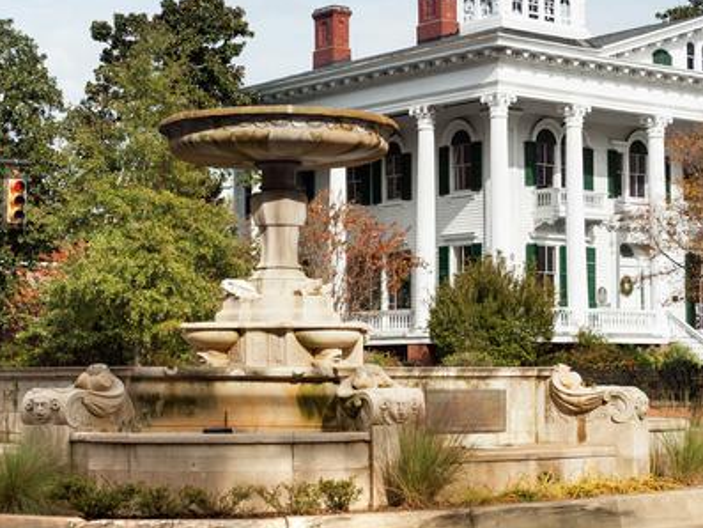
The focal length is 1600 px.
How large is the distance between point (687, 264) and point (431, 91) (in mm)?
10423

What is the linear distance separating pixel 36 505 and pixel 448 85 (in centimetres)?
4141

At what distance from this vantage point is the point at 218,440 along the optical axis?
12.8m

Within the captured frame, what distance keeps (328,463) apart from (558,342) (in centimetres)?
3773

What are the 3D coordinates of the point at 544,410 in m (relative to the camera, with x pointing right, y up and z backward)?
(2.01, -1.52, -16.61)

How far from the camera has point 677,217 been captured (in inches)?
1930

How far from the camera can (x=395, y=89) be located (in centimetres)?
5492

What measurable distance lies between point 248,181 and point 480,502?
41.3m

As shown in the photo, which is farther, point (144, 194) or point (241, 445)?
point (144, 194)

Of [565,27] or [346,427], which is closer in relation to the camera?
[346,427]

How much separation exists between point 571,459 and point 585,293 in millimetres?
38100

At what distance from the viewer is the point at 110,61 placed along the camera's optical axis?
2408 inches

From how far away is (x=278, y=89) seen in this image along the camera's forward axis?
59.2 meters

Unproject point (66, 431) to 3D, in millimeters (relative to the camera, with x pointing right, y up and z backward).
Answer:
(-2376, -1395, -13487)

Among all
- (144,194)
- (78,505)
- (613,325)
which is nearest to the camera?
(78,505)

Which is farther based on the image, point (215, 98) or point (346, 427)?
point (215, 98)

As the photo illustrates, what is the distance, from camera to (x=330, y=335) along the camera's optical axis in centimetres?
1705

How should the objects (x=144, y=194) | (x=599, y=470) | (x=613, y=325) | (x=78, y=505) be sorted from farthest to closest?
(x=613, y=325) > (x=144, y=194) > (x=599, y=470) > (x=78, y=505)

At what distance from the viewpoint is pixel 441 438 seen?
13.5 meters

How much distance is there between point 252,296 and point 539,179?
39422mm

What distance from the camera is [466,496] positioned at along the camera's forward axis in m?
13.5

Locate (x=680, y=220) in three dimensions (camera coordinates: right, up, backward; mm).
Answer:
(10101, 1327, -48676)

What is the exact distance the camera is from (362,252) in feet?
169
